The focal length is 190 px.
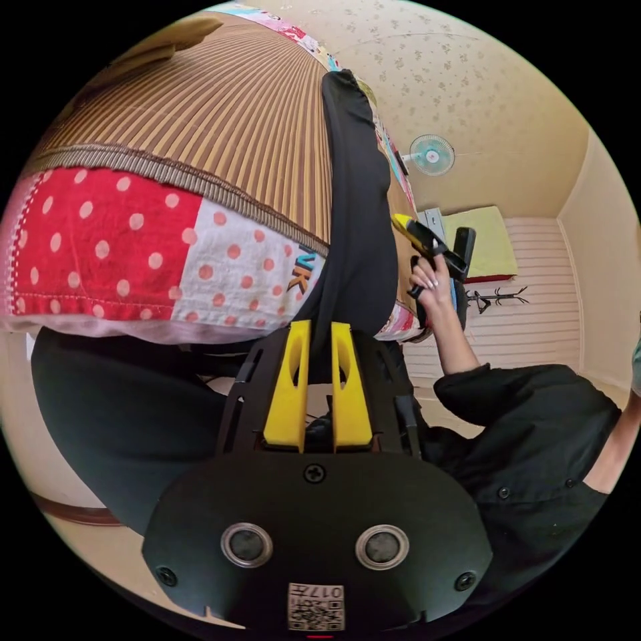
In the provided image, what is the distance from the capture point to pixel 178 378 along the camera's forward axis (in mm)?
157
